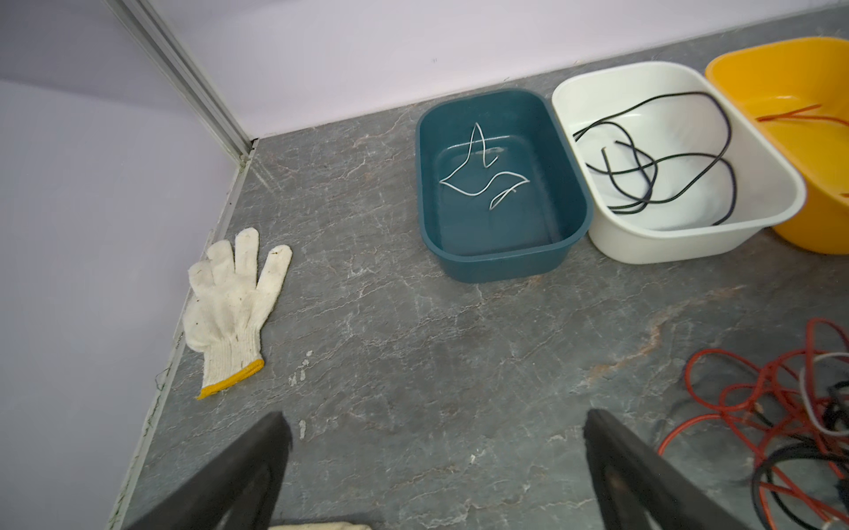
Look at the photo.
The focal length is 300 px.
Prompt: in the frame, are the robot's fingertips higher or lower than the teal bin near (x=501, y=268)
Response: In the frame, the robot's fingertips appear lower than the teal bin near (x=501, y=268).

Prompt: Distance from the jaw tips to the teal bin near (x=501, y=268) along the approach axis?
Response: 18.9 cm forward.

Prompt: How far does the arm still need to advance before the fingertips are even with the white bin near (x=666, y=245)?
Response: Roughly 17.6 cm.

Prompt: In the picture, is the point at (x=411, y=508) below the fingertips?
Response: Yes.

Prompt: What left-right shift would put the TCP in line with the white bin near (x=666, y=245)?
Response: Roughly 21.0 cm to the right.

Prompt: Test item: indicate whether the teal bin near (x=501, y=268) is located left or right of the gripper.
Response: My answer: right.

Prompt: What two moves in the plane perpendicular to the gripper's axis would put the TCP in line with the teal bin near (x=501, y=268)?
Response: It's 7.1 cm to the right and 4.6 cm down.

